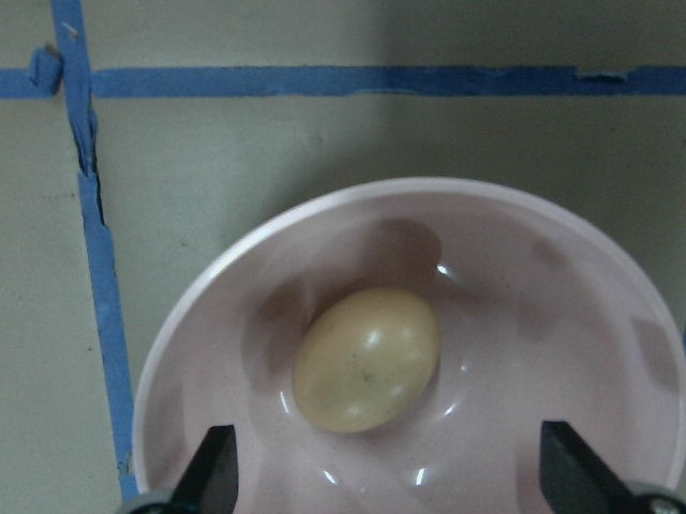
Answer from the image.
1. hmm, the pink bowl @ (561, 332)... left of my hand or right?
Pretty sure it's right.
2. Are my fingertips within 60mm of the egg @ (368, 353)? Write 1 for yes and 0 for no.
1
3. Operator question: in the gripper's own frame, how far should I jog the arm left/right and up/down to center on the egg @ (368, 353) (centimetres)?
Move the gripper 0.5cm to the left and 2.5cm up.
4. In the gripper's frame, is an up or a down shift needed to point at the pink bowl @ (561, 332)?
Move up.
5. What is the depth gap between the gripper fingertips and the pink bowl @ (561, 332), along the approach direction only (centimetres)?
0.9cm.
